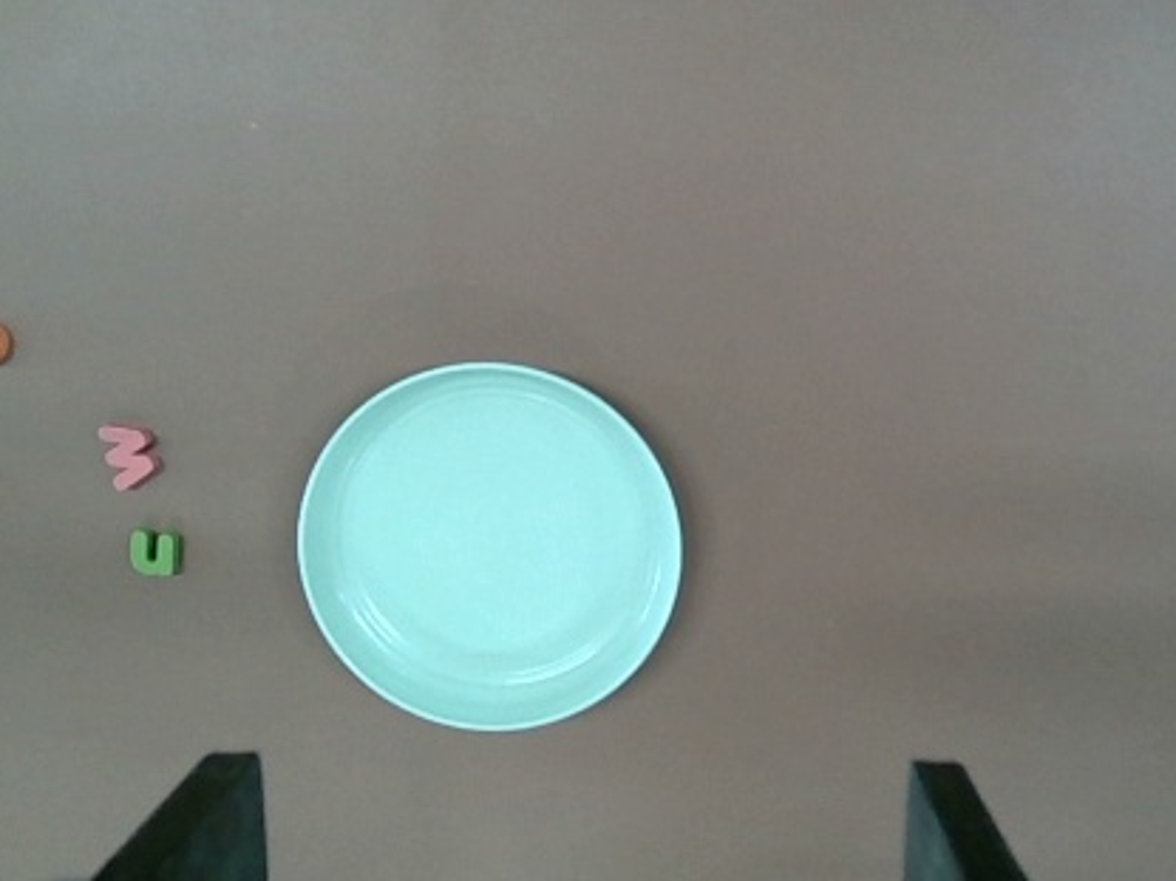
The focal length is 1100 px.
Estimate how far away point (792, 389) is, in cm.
57.5
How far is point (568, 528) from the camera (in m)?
0.584
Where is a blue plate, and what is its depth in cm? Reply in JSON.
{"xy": [485, 545], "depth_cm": 58.8}
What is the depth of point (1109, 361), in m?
0.570
